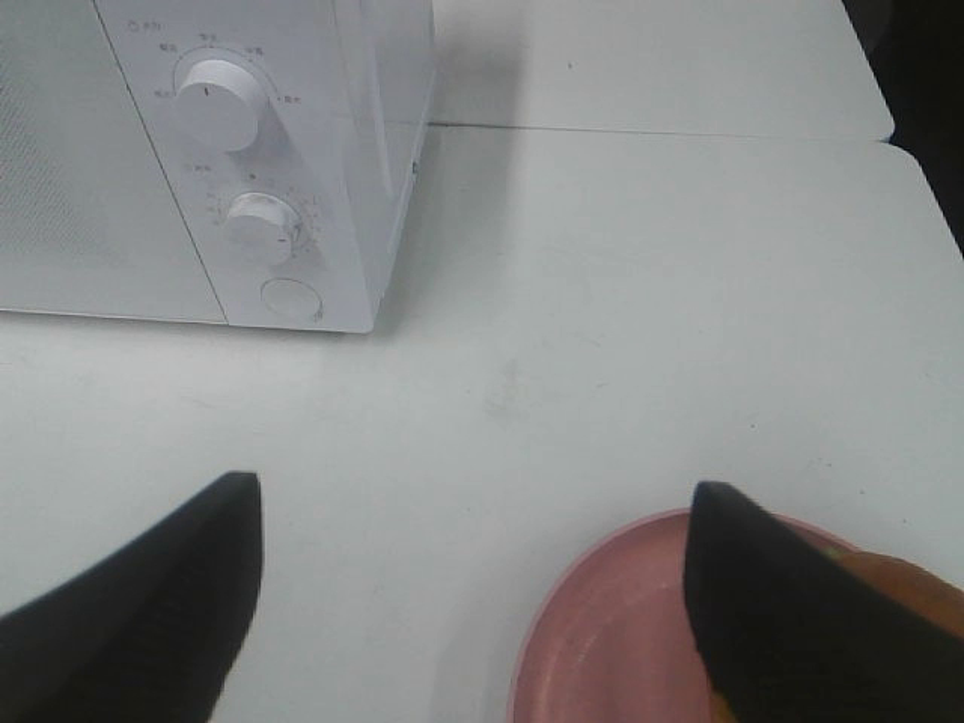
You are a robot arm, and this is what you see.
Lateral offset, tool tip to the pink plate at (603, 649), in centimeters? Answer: 5.9 centimeters right.
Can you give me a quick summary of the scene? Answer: The camera looks down on a white surface with a white appliance at the upper left. A pink round dish holding something orange-brown sits at the lower right, partly hidden by a dark gripper finger. Another dark finger shows at the lower left.
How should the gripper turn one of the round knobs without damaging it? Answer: Grip the knob lightly by its sides, line up with its axis and rotate slowly without pulling.
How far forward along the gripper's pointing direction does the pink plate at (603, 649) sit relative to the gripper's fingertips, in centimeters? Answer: 17.1 centimeters.
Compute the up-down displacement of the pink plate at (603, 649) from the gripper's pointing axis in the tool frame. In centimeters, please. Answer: 18.8 centimeters down.
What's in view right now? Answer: A white appliance with two knobs, a pink dish with an orange-brown item in it, a white surface and two dark gripper fingers.
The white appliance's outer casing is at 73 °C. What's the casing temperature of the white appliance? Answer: 73 °C
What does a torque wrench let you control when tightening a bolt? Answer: The torque applied to the bolt
